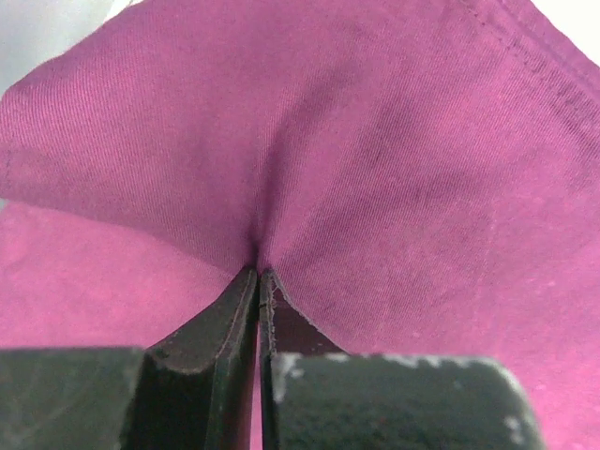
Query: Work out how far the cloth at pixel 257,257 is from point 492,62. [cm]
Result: 9.9 centimeters
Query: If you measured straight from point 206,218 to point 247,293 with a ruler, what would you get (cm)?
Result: 4.0 centimeters
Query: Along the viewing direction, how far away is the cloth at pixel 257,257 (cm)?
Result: 14.9 centimeters
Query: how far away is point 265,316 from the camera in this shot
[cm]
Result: 9.7 centimeters
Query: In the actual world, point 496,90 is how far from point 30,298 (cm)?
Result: 19.0 centimeters
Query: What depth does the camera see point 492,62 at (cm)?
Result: 12.7 centimeters
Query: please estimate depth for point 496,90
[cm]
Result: 12.9 centimeters
